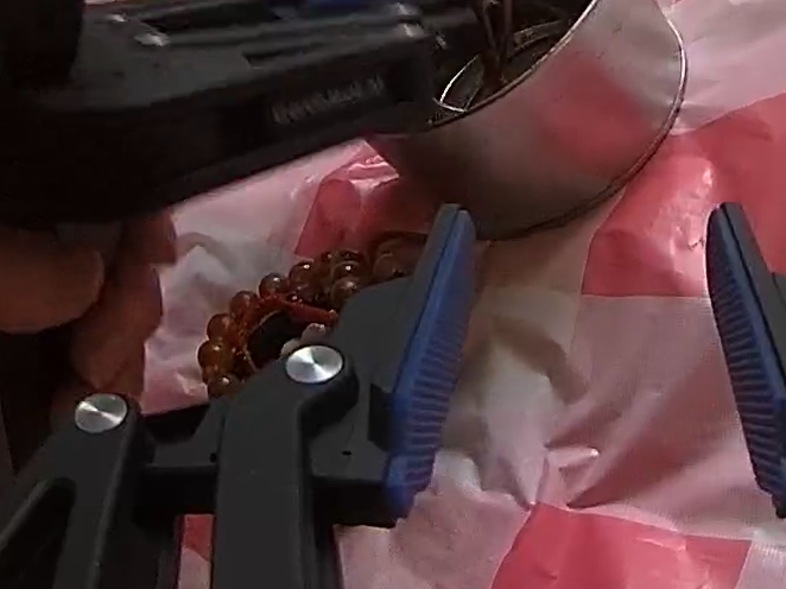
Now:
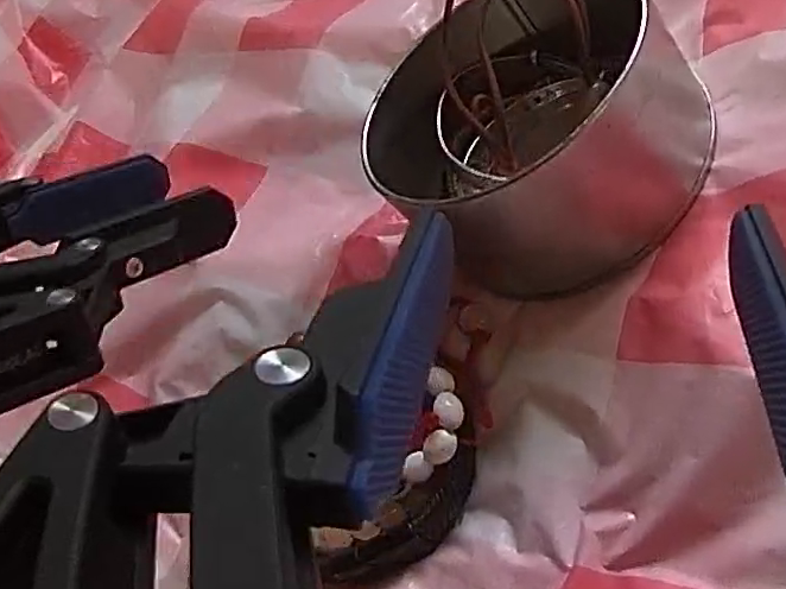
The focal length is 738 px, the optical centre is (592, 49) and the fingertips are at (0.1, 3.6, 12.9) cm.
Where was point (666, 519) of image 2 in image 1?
[629, 455]
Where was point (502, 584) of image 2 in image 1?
[466, 523]
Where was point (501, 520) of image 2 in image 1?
[466, 458]
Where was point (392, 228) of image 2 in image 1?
[368, 172]
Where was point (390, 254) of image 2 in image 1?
[365, 201]
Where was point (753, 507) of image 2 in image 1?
[715, 443]
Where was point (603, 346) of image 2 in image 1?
[569, 281]
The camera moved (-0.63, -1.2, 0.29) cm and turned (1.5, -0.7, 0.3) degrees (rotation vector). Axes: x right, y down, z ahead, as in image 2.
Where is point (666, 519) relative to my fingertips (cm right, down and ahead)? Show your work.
In image 1: (629, 455)
Lens distortion: too large to triangulate
Depth by eye: about 14.1 cm
Right of the camera: about 1.7 cm
Down from the camera: about 10.6 cm
Offset = (right, down, depth) - fingertips = (1.7, 10.6, 14.1) - (0.1, 3.6, 12.9) = (1.6, 7.0, 1.2) cm
Between the fingers? no
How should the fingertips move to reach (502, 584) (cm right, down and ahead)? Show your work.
In image 1: (466, 523)
Lens distortion: too large to triangulate
Depth by eye: about 14.1 cm
Right of the camera: about -2.2 cm
Down from the camera: about 12.8 cm
Offset = (right, down, depth) - fingertips = (-2.2, 12.8, 14.1) - (0.1, 3.6, 12.9) = (-2.3, 9.2, 1.2) cm
Between the fingers? no
